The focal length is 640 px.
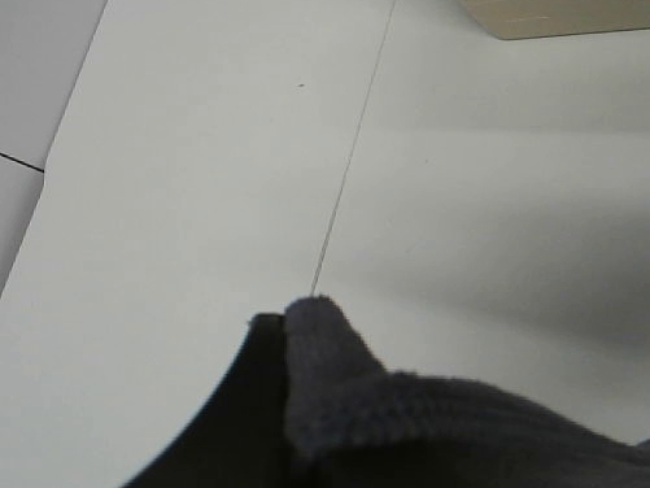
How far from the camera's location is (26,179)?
1.012 meters

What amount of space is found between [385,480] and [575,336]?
0.459m

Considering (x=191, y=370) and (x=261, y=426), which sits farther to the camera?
(x=191, y=370)

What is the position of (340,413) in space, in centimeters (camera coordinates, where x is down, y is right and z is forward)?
(2.2, 0.2, 8.5)

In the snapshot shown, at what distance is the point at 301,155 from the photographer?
70.2 cm

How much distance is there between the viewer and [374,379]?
0.093 metres

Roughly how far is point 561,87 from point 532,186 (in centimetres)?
9.0

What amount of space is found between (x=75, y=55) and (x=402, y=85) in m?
0.657

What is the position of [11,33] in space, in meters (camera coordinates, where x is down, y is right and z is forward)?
(-0.326, -0.487, 0.953)

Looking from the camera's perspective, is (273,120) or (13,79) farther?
(13,79)

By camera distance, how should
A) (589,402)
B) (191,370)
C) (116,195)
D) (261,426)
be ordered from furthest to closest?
(116,195) > (191,370) > (589,402) > (261,426)

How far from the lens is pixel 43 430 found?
830 millimetres

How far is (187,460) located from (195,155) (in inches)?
30.19

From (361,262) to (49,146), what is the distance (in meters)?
0.665

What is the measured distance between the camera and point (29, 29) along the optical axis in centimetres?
97.4

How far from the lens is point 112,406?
2.515 ft

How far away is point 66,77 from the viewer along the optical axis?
1.038 meters

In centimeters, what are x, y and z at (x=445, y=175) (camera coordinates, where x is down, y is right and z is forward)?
(-6.3, 11.0, 59.1)

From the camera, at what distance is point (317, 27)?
745 millimetres

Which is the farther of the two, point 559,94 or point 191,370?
point 191,370

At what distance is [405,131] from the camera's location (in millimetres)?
630

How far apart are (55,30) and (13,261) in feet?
1.250

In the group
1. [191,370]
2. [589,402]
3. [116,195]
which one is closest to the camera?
[589,402]
